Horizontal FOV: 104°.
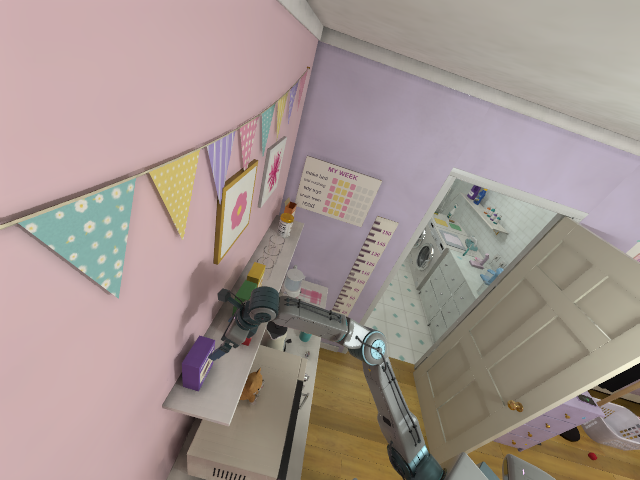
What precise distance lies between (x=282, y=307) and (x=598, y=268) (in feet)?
5.632

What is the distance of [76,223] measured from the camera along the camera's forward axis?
0.269 m

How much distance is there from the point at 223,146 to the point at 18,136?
37.7 centimetres

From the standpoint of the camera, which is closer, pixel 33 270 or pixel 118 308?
pixel 33 270

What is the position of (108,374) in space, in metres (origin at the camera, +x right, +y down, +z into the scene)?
(-0.358, 0.228, 0.425)

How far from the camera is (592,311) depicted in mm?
1309

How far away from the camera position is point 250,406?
1.024 meters

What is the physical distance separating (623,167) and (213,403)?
227.3 centimetres

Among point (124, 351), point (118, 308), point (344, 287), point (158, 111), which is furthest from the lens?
point (344, 287)

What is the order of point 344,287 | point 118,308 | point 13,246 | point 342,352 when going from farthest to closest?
1. point 342,352
2. point 344,287
3. point 118,308
4. point 13,246

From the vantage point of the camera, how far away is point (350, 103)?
1.388 m

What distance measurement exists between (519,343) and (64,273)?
2.168 meters

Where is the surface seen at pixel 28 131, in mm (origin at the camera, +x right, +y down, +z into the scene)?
(-245, -91, 211)

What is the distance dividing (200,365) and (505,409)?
1895 millimetres

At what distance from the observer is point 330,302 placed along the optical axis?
7.364ft

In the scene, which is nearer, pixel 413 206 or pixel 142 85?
pixel 142 85

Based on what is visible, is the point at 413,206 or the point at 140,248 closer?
the point at 140,248

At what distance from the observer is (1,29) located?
17.7 centimetres

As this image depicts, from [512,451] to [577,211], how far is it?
2266mm

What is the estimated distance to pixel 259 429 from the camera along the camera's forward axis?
971 mm

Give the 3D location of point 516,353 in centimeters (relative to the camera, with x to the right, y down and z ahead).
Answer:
(128.4, 74.2, 164.0)

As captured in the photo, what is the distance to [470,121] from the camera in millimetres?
1361

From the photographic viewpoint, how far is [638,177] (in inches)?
55.18
